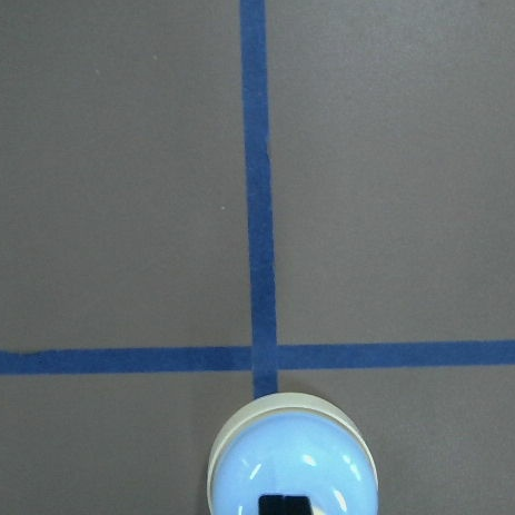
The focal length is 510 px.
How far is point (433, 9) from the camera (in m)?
0.203
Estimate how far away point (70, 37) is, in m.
0.203
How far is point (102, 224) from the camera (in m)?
0.205
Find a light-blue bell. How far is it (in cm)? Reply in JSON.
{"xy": [293, 463], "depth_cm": 17.1}
